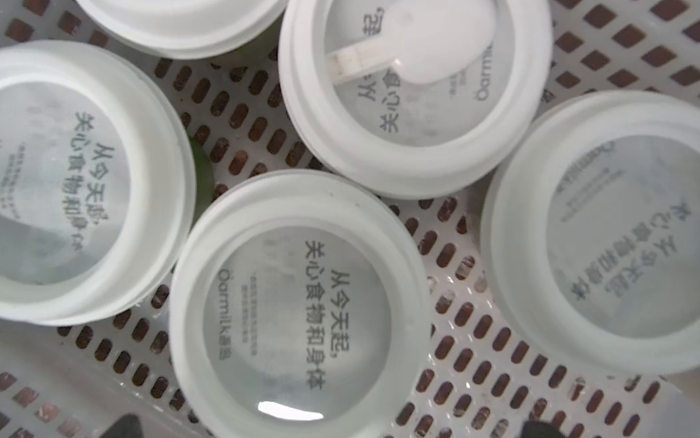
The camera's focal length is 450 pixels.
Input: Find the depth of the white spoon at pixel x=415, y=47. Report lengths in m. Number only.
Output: 0.115
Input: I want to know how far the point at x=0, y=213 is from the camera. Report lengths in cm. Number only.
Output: 11.5
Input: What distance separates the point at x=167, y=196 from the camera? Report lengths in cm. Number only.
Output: 11.4
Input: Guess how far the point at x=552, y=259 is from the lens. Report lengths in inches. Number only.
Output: 4.8
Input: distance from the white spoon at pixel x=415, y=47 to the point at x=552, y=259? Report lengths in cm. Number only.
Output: 6.3
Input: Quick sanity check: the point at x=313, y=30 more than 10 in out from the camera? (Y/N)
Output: N
